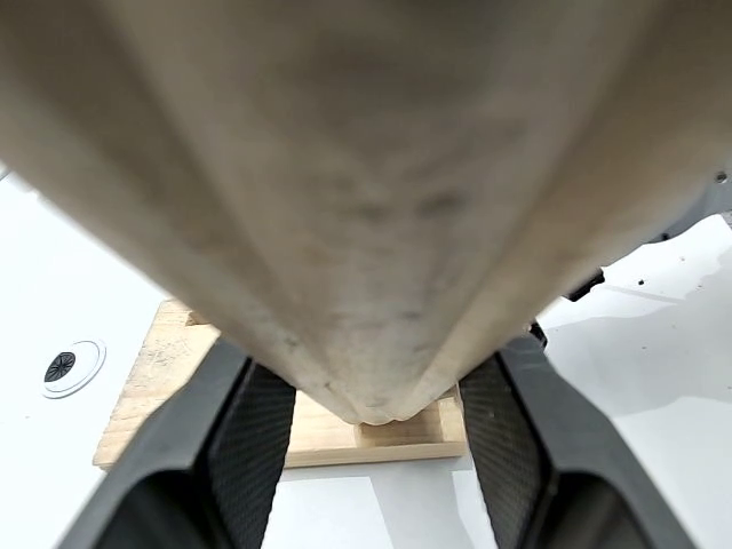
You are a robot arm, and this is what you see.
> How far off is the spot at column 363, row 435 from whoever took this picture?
16.9 centimeters.
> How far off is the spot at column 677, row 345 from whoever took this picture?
22.7 centimeters.
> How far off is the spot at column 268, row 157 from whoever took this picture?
3.5 centimeters.
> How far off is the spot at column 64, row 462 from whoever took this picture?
22.1 centimeters.
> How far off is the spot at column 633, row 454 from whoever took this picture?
5.3 centimeters.
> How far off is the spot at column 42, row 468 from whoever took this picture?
22.0 centimeters.
